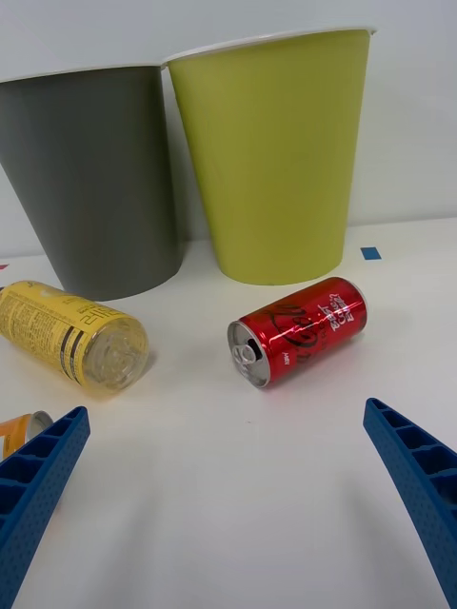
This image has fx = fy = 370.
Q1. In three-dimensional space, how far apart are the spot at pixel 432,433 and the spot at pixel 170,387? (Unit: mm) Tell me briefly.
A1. The distance is about 184mm.

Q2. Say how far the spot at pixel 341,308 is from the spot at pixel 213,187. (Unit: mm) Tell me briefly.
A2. Just about 191mm.

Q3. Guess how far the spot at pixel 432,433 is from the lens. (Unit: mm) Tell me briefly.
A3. Estimated at 229mm.

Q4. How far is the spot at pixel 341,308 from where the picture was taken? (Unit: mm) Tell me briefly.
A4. Maybe 281mm.

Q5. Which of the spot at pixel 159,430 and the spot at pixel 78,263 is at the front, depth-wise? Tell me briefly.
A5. It's the spot at pixel 159,430.

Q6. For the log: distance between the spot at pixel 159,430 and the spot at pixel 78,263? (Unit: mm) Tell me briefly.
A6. approx 240mm

